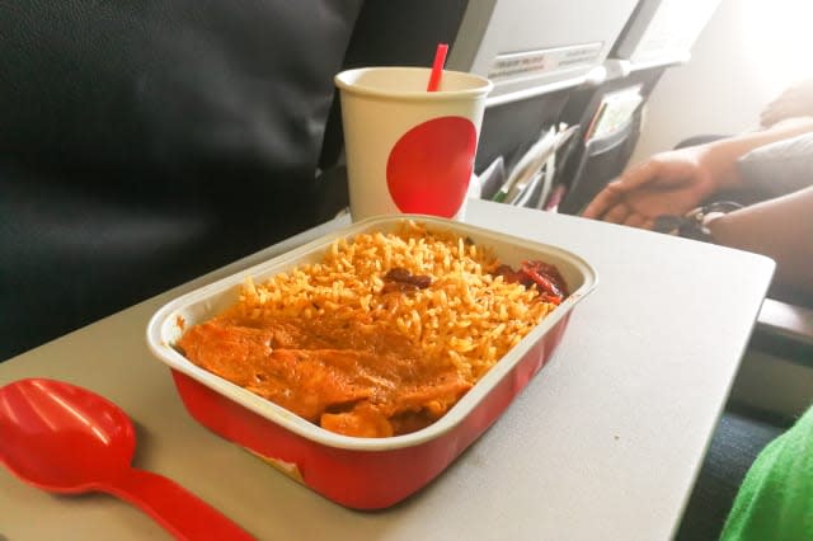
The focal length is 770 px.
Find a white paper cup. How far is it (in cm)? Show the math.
Pixel: (409, 139)
Edge pixels: (402, 212), (418, 67)
Span in the image = sqrt((418 - 402)^2 + (212 - 67)^2) = 146 px
True span: about 7.8 cm
Distance from the camera = focal length * true span / span in the image = 770 * 7.8 / 146 = 41.1 cm
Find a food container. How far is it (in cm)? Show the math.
Pixel: (338, 451)
Edge pixels: (189, 413), (555, 348)
Span in the image = sqrt((555 - 189)^2 + (413 - 348)^2) = 372 px
True span: about 13.4 cm
Distance from the camera = focal length * true span / span in the image = 770 * 13.4 / 372 = 27.7 cm
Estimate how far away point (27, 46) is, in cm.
31.1
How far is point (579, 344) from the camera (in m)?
0.37
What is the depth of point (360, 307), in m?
0.33
